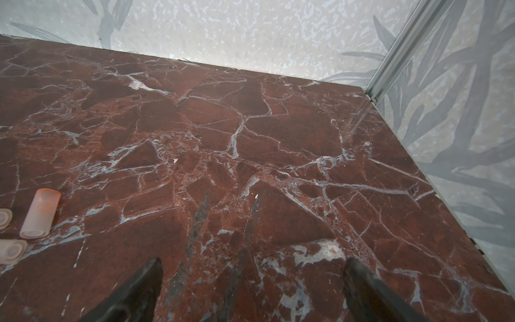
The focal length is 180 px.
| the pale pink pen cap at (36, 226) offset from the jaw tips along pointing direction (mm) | 46 |
